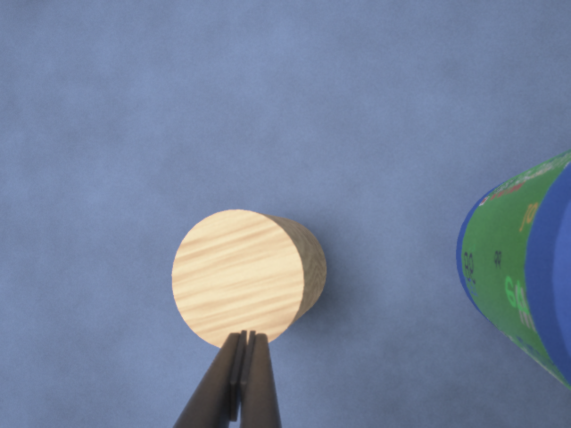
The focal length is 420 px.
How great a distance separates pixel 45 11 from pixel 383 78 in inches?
7.58

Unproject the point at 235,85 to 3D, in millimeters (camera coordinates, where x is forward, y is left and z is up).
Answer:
(206, 24, 63)

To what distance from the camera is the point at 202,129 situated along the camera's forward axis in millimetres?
209

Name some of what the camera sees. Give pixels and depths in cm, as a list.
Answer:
- cylinder (246, 275): 14.5 cm

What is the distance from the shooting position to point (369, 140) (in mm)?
189

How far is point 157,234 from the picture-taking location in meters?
0.212

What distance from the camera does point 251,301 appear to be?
0.472 ft

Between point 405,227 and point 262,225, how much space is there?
7.1 cm

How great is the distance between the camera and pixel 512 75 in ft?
0.577

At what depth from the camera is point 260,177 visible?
0.200 m

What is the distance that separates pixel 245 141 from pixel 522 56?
12.5 cm

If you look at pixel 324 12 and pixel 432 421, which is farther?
pixel 324 12

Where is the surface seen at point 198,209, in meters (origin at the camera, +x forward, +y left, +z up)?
(0.207, 0.043, 0.002)

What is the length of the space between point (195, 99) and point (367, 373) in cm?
15.3

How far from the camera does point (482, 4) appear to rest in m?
0.180

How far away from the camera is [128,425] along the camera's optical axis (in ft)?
0.687

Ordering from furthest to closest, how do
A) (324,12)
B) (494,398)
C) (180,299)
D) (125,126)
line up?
(125,126) > (324,12) > (494,398) > (180,299)
